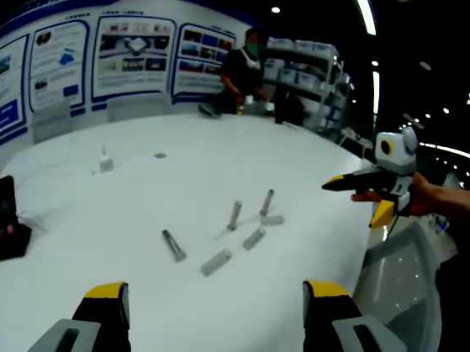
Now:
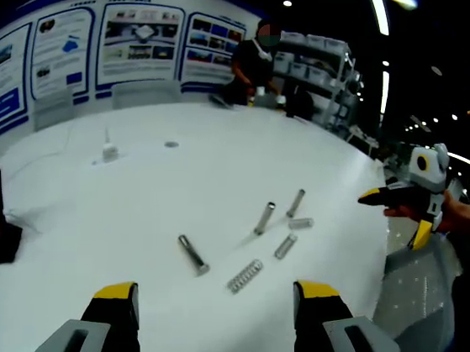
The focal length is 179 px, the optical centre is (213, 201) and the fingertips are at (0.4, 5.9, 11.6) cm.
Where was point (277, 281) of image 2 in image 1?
[245, 267]
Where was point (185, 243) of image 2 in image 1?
[167, 236]
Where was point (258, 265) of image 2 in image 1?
[227, 254]
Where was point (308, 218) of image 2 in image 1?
[281, 215]
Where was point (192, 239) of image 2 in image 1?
[173, 233]
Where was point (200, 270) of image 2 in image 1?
[178, 258]
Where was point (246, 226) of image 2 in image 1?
[222, 222]
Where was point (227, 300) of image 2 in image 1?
[199, 281]
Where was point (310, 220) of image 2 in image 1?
[282, 217]
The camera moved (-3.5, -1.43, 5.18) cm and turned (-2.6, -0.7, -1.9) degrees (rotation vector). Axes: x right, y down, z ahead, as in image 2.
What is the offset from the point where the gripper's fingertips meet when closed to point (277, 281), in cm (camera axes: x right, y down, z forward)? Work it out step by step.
Match in image 1: (245, 267)
Lens distortion: too large to triangulate
Depth ≈ 20.7 cm
Right of the camera ≈ 8.5 cm
Down from the camera ≈ 10.4 cm
Offset = (right, down, depth) − fingertips = (8.5, 10.4, 20.7) − (0.4, 5.9, 11.6) = (8.1, 4.5, 9.1) cm
Would closing now pinch that exact spot? no
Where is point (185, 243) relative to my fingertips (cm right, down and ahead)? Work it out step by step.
Match in image 1: (167, 236)
Lens distortion: small
Without the rotation = (167, 236) rotated by (2.6, 0.7, 1.9) degrees = (169, 226)
Shift in y = 226 − 243 = -17 px
Pixels from centre = 226 − 201 = 25 px
Depth = (focal length × move down − pixels from centre × move ahead) / shift = (179 × (-1.43) − 25 × 5.18) / (-17) = (-255.97 − 129.5) / (-17) = -385.47 / (-17) = 22.7 cm
Right of the camera = (x − centre x) × depth / focal length = (185 − 213) × 22.7 / 179 = -3.6 cm
Down from the camera = (y − centre y) × depth / focal length = (243 − 201) × 22.7 / 179 = 5.3 cm
Offset = (right, down, depth) − fingertips = (-3.6, 5.3, 22.7) − (0.4, 5.9, 11.6) = (-4.0, -0.6, 11.1) cm
Would closing now pinch that exact spot? no
